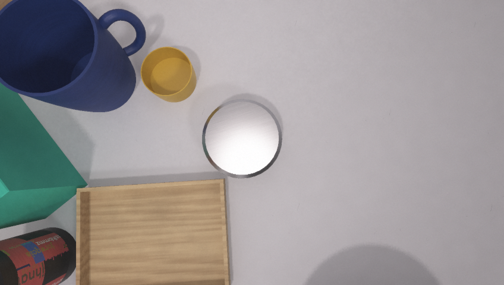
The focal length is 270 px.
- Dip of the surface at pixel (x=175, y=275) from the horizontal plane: 0 deg
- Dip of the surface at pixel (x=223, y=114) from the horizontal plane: 0 deg
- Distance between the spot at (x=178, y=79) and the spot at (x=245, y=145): 116 mm
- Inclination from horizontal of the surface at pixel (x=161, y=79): 0 deg
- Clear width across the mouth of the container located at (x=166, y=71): 54 mm
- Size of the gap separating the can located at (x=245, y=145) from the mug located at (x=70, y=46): 95 mm
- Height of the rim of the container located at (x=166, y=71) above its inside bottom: 25 mm
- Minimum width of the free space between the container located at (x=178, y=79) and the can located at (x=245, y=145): 40 mm
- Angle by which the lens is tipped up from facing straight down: 6 deg
